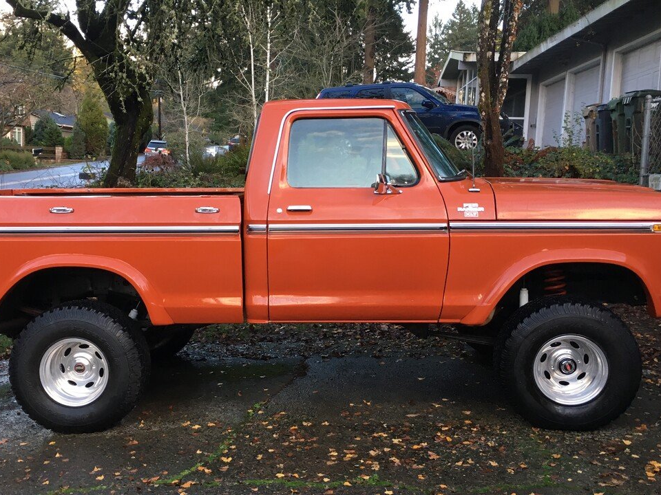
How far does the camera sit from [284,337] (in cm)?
704

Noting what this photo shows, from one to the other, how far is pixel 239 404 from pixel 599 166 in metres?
8.10

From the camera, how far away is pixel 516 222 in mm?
4519

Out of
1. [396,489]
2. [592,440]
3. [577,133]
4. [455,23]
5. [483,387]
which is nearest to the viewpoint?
[396,489]

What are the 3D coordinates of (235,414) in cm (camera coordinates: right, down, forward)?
(-68, 119, 492)

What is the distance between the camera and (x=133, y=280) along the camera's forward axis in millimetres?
4520

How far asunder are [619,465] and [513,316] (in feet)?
3.61

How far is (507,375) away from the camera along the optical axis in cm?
461

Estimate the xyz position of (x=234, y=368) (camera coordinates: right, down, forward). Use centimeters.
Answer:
(-84, 107, 605)

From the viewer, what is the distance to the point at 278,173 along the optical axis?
183 inches

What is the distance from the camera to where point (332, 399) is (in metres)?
5.22

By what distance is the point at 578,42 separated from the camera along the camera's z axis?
15.9 meters

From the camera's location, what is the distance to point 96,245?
4.51 meters

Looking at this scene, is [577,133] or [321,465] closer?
[321,465]

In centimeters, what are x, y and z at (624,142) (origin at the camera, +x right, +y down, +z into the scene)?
(498, -178, 1199)

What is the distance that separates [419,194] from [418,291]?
25.1 inches

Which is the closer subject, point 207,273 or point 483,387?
point 207,273

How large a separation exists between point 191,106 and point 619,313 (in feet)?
85.7

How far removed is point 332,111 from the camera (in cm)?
473

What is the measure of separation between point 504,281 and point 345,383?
1.71 m

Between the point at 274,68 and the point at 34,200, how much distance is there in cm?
2525

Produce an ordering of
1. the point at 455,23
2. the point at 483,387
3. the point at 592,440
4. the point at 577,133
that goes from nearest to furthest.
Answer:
the point at 592,440
the point at 483,387
the point at 577,133
the point at 455,23

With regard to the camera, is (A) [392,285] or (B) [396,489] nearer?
(B) [396,489]
